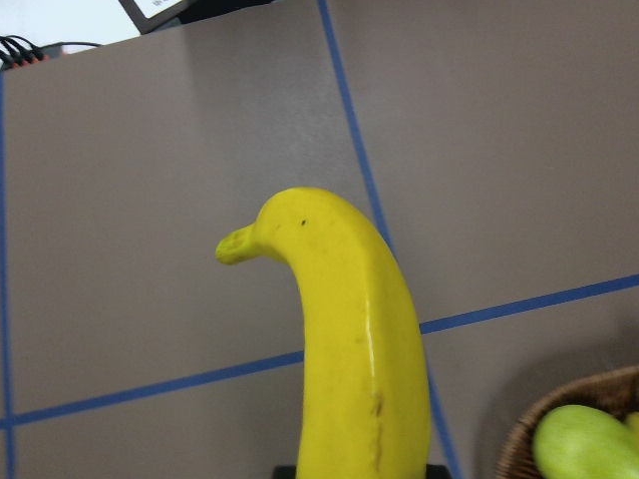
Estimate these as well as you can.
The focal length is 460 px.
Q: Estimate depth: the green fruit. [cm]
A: 33.0
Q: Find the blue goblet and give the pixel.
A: no blue goblet visible
